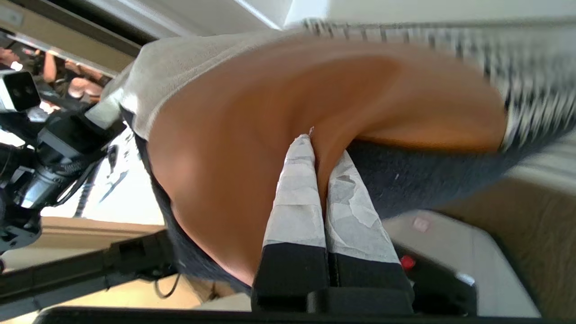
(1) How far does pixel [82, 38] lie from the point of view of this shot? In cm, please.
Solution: 58
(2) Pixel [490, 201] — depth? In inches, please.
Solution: 31
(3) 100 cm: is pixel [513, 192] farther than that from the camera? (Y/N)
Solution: N.
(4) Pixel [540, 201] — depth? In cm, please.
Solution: 71
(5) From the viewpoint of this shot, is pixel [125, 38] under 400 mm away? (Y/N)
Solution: N.
